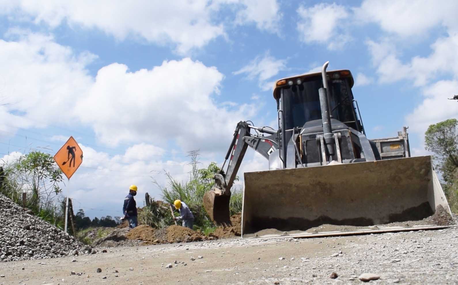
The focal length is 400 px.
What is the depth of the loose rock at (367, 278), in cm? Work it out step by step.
Endpoints: (358, 277), (380, 277)
Actual span ≈ 14.6 cm
Span in pixels = 380 - 358 = 22 px
Distance = focal length * actual span / span in pixels = 400 * 14.6 / 22 = 265.5 cm
